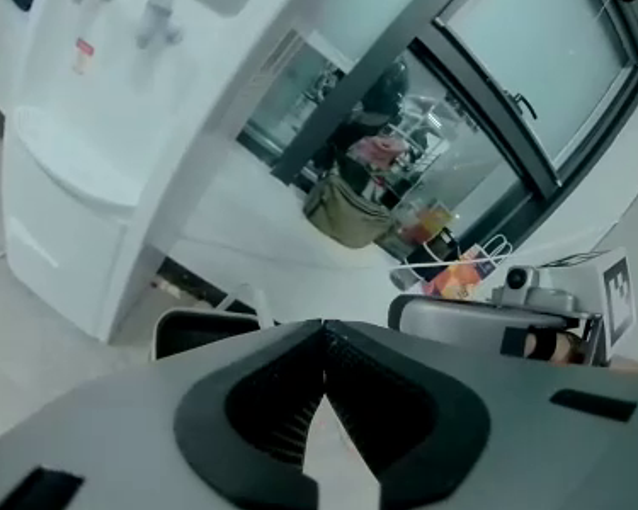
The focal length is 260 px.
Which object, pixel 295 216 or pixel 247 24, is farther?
pixel 295 216

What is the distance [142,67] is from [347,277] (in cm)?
65.9

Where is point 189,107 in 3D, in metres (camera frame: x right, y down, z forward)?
(-0.128, -0.137, 0.205)

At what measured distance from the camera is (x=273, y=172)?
77.4 centimetres

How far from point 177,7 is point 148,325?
0.709 meters

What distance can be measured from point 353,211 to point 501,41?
2.521 ft

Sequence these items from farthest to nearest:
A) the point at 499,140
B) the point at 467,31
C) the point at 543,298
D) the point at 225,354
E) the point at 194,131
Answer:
the point at 499,140 > the point at 467,31 > the point at 194,131 > the point at 543,298 > the point at 225,354

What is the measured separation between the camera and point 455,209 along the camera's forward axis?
109.0 centimetres

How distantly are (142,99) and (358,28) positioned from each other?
69.2 centimetres

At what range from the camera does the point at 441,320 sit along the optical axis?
0.440 ft

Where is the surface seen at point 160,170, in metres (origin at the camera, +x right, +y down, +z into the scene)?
(-0.176, -0.085, 0.245)

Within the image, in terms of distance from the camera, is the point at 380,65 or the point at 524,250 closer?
the point at 380,65

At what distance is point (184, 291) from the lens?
0.754m

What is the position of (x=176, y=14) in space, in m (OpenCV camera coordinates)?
(-0.144, -0.222, 0.157)

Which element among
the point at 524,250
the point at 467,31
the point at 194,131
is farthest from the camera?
the point at 524,250

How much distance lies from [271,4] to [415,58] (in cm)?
75.6

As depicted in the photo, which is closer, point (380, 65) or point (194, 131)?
point (194, 131)

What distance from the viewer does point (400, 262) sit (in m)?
1.025

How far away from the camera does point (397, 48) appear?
53.1cm

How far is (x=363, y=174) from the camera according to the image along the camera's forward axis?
3.230 ft

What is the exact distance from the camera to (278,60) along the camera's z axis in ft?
0.949

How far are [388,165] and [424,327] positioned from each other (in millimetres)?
934

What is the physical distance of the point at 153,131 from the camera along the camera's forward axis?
244 mm
